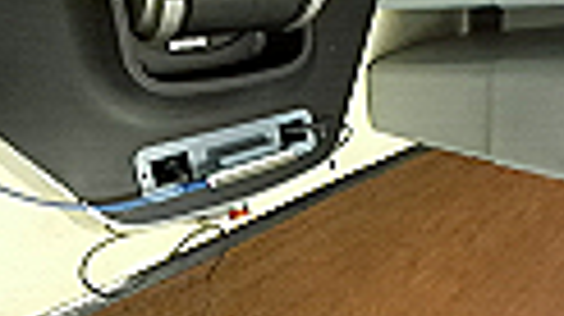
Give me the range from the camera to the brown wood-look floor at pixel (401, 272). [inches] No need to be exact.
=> 53 inches.
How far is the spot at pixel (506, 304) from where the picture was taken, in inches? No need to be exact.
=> 76 inches.
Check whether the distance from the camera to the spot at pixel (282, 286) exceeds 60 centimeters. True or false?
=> True.
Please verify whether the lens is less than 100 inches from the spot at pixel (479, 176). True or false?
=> True.
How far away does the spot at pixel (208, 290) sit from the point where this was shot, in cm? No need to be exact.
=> 90 centimeters.
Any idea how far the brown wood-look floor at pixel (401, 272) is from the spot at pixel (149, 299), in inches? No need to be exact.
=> 33 inches.
